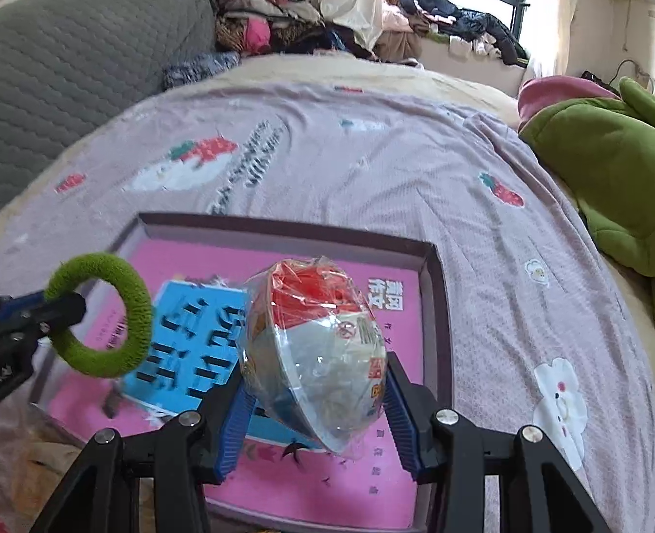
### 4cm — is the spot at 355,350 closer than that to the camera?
No

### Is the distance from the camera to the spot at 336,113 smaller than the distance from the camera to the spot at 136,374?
No

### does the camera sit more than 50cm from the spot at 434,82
Yes

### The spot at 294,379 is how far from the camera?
7.7cm

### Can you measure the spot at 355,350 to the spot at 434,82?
117.5cm

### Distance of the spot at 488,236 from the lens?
30.2cm

